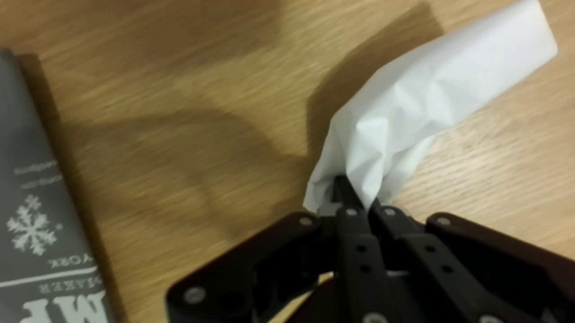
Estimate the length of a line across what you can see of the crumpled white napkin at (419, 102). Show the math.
Physical size: about 3.6 cm
Endpoints: (386, 64), (444, 130)
Size in pixels = sqrt((444 - 386)^2 + (130 - 64)^2) = 88 px
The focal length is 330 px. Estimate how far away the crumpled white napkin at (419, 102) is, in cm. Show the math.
Distance from the camera = focal length * physical size / size in pixels = 330 * 3.6 / 88 = 13.5 cm
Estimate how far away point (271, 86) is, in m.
0.16
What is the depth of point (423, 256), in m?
0.09
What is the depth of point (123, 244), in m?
0.18
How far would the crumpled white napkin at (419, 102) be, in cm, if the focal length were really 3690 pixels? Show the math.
Distance from the camera = focal length * physical size / size in pixels = 3690 * 3.6 / 88 = 151.0 cm
